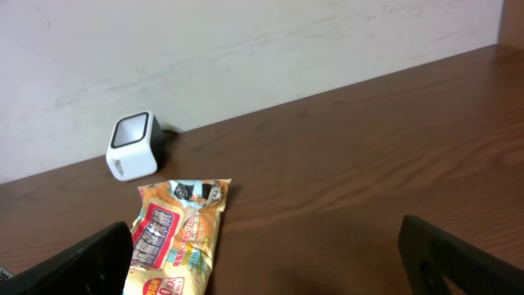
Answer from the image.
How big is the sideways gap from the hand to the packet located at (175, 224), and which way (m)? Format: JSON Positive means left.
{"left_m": 0.099}
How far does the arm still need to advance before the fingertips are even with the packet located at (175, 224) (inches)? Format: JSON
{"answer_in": 6.7}
